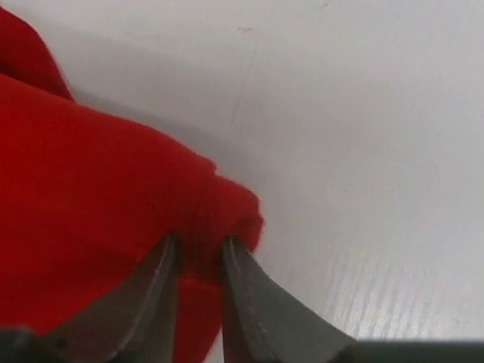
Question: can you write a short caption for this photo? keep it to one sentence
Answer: a gripper's dark fingers close in on a folded red cloth lying on a pale surface.

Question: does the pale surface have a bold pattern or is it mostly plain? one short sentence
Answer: the pale surface is mostly plain, with a few faint specks.

Question: How far does the spot seen at (0,207) lie from the point of view of this shot, in centimetres? A rough figure will do. Spell it out.
Answer: Seventeen centimetres

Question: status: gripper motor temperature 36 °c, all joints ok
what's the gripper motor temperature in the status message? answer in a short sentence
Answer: the gripper motor temperature is 36 °c.

Question: Would lining up on the spot seen at (0,207) mean heading right? Answer yes or no.
Answer: No

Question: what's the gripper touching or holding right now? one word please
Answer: cloth

